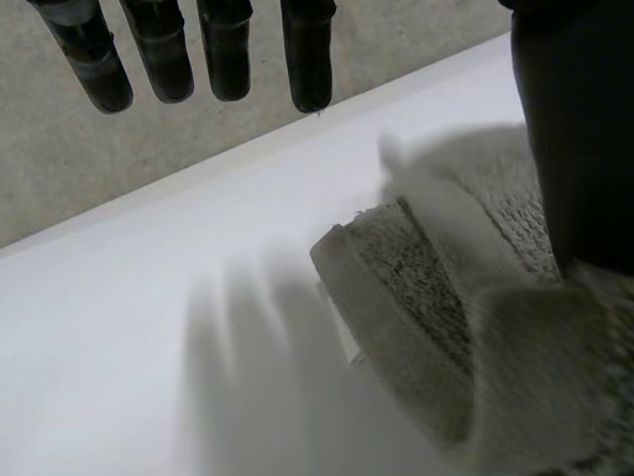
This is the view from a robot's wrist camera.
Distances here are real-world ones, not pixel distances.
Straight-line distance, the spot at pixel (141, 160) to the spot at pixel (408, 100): 14.0 inches.
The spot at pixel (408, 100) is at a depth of 20.9 inches.
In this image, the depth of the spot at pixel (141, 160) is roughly 25.3 inches.
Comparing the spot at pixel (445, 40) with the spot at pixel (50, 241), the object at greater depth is the spot at pixel (445, 40).
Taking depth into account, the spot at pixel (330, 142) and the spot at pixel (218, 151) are 8.9 inches apart.
